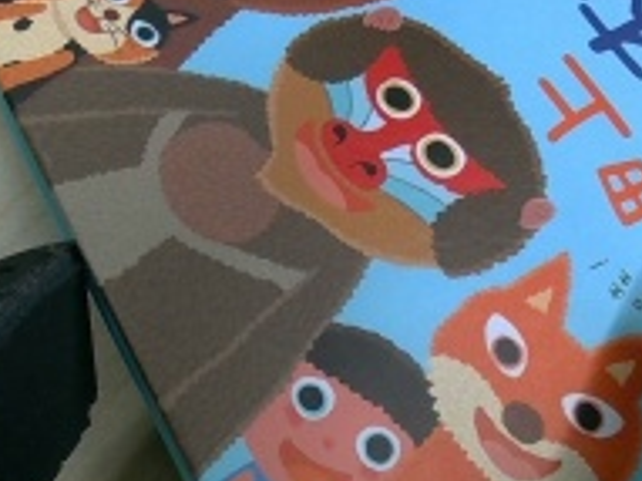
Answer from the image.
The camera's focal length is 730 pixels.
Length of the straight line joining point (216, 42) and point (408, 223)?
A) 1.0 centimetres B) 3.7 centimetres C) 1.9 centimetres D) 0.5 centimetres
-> B
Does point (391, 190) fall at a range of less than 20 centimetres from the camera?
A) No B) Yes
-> B
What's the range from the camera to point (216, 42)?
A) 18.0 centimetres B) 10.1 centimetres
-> B
